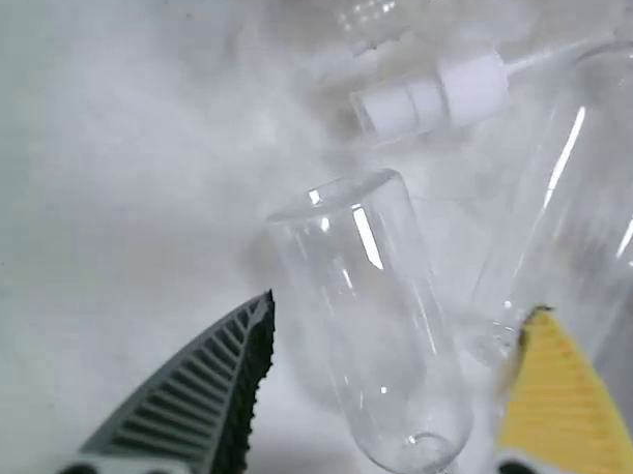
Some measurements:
depth reading for point (226, 223) (centimeters):
16.3
camera-to-point (316, 347) distance (centimeters):
17.4
point (467, 181) depth estimate (centimeters):
15.5
